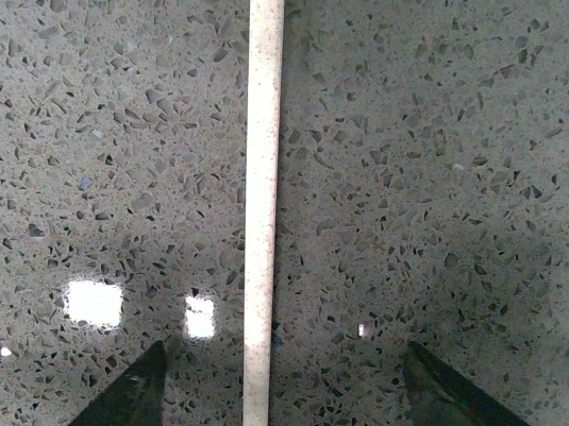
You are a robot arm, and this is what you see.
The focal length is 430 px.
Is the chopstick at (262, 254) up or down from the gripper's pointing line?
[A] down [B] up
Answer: [B]
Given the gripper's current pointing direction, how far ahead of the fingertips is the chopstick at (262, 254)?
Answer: 7mm
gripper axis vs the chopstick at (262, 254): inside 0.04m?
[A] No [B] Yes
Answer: [B]
